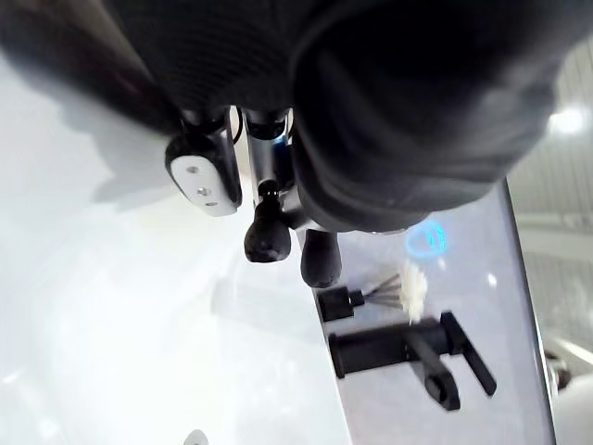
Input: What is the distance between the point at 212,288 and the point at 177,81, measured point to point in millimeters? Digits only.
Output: 120
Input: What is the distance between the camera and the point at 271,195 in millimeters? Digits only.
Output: 138
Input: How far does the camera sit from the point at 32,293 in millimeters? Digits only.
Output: 104
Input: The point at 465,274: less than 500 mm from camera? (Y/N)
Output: Y
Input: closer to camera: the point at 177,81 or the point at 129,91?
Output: point at 177,81
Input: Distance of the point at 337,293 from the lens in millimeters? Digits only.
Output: 444
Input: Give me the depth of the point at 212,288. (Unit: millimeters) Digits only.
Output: 164
